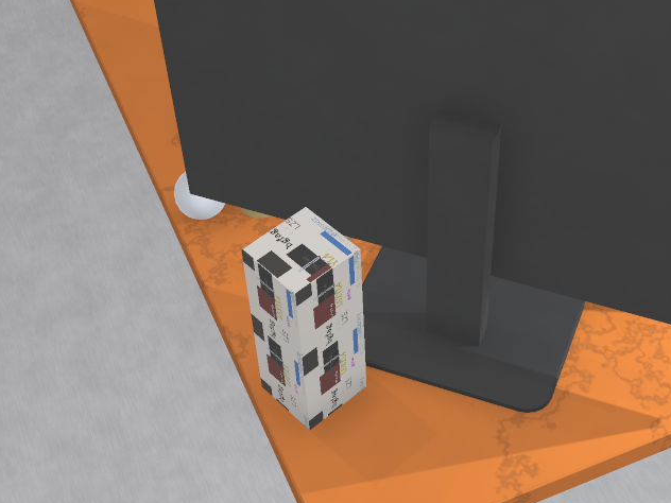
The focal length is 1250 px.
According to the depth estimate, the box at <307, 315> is 3 ft from the camera.
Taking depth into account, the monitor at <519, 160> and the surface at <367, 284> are 1 ft apart.
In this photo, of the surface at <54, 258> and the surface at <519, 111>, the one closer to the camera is the surface at <519, 111>.
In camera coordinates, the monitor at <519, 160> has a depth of 3 ft.
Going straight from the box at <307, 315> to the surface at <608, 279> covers 1 ft.
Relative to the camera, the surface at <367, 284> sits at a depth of 4 ft.
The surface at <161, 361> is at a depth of 8 ft.
